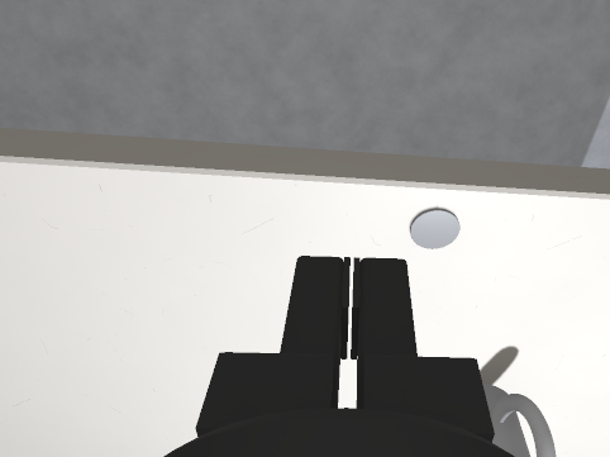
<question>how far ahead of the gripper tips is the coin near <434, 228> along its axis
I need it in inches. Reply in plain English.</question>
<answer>Projected onto the approach axis, the distance from the fingertips to the coin near <434, 228> comes to 3.5 in.</answer>
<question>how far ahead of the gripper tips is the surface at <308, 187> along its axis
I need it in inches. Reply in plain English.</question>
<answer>Projected onto the approach axis, the distance from the fingertips to the surface at <308, 187> comes to 3.5 in.</answer>
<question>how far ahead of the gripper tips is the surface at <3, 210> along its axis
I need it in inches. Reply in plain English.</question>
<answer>Projected onto the approach axis, the distance from the fingertips to the surface at <3, 210> comes to 3.3 in.</answer>
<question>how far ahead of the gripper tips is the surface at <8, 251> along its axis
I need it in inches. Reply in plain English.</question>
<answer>Projected onto the approach axis, the distance from the fingertips to the surface at <8, 251> comes to 3.3 in.</answer>
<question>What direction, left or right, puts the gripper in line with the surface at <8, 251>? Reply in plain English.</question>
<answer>Relative to the gripper, the surface at <8, 251> is on the left.</answer>
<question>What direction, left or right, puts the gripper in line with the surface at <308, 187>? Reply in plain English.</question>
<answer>Compared with the jaws, the surface at <308, 187> is off to the left.</answer>
